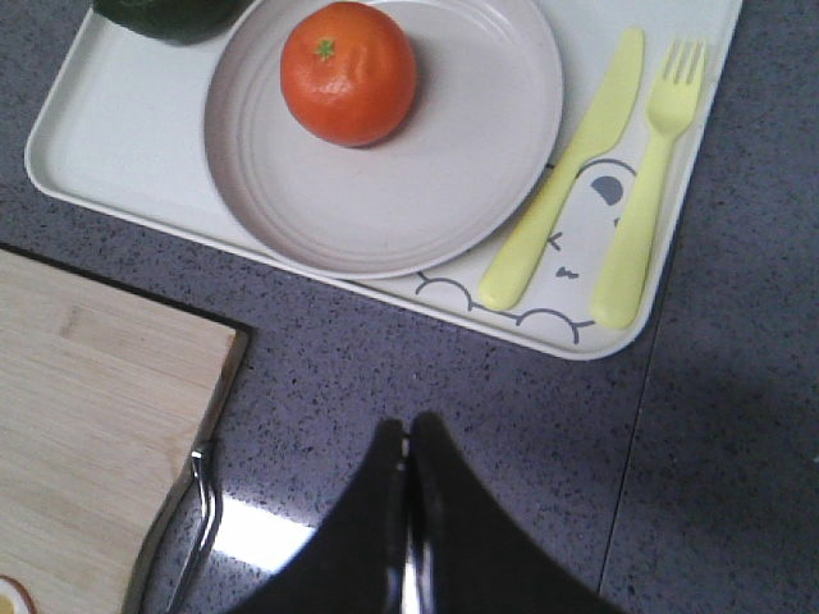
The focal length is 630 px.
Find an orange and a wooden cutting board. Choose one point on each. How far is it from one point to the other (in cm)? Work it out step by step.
Orange: pixel (348, 72), depth ≈ 30.9 cm
Wooden cutting board: pixel (90, 424), depth ≈ 33.8 cm
Offset across the image ≈ 22.6 cm
Depth offset = 33.8 - 30.9 = 2.9 cm
Distance = sqrt(offset across the image^2 + depth offset^2) = sqrt(22.6^2 + 2.9^2) = 22.8 cm
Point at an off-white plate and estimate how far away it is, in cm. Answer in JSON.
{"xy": [422, 192], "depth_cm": 35.0}
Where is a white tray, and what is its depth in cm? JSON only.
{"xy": [117, 154], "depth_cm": 39.3}
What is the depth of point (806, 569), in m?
0.277
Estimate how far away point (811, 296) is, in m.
0.304
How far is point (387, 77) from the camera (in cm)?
31.3
